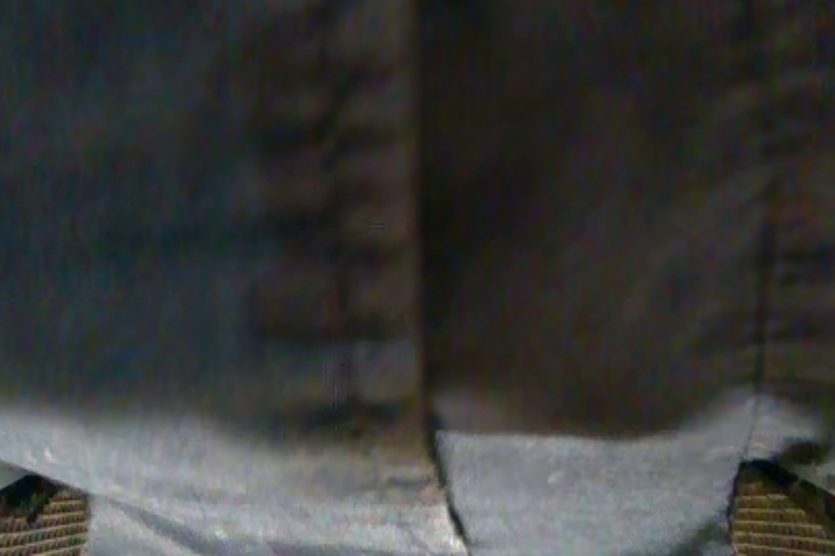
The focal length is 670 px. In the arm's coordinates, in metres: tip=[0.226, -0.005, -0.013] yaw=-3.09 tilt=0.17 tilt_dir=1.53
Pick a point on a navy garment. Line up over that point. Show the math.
Navy garment: pixel (602, 79)
Spot straight below the gripper: (408, 503)
Error right in the image ~ 0.018 m
Error up in the image ~ 0.060 m
Image right, in the arm's axes = (cos(yaw), sin(yaw)) = (cos(-3.09), sin(-3.09)) = (-0.999, -0.052)
Image up, in the arm's axes = (-sin(yaw), cos(yaw)) = (0.052, -0.999)
Move = error right * image right + error up * image up = 0.018 * (-0.999, -0.052) + 0.060 * (0.052, -0.999) = (-0.015, -0.061) m
New position = tip + move = (0.226, -0.005) + (-0.015, -0.061) = (0.211, -0.066) m
Length of the move = sqrt((-0.015)**2 + (-0.061)**2) = 0.063 m
Lined up before moving (within 0.02 m)? 0.063 >= 0.02, so no
